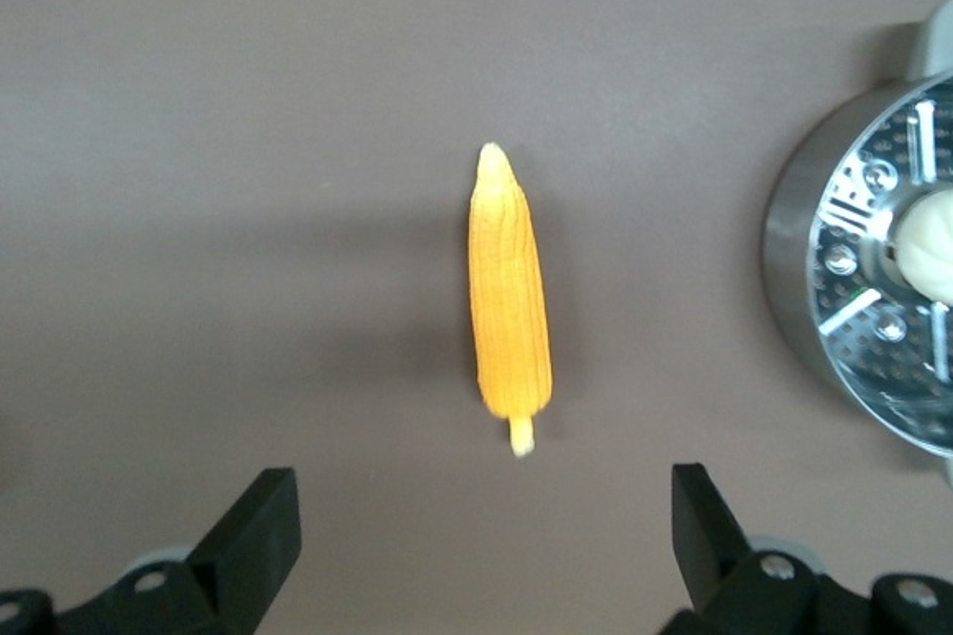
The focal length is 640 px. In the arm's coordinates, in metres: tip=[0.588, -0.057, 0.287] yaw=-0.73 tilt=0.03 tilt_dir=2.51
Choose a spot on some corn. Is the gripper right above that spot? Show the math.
Corn: at (509, 310)
Where the gripper would land: (519, 292)
Error right in the image ≈ -0.007 m
Error up in the image ≈ -0.012 m
Image right, in the arm's axes = (cos(yaw), sin(yaw)) = (cos(-0.73), sin(-0.73)) = (0.745, -0.667)
Image up, in the arm's axes = (-sin(yaw), cos(yaw)) = (0.667, 0.745)
Move = error right × image right + error up × image up = -0.007 × (0.745, -0.667) + (-0.012) × (0.667, 0.745) = (-0.013, -0.004) m
Goal = tip + move = (0.588, -0.057) + (-0.013, -0.004) = (0.575, -0.061) m
Length of the move = √((-0.013)² + (-0.004)²) = 0.014 m
Lined up (within 0.02 m)? 0.014 < 0.02, so yes
